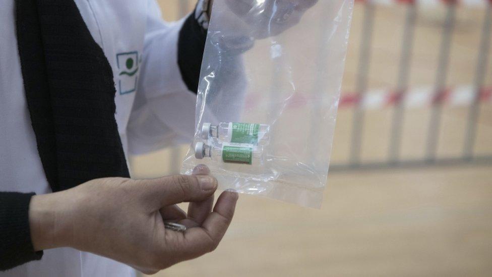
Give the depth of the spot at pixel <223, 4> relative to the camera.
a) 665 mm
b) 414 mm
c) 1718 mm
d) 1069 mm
a)

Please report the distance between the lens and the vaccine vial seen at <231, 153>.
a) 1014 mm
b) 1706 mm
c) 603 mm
c)

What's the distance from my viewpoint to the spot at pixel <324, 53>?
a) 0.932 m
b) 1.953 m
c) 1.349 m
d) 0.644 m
d)

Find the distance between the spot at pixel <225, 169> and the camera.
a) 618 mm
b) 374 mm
a)

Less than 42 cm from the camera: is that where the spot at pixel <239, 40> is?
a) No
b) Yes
a)

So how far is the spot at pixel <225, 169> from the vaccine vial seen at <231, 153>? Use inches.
0.8 in

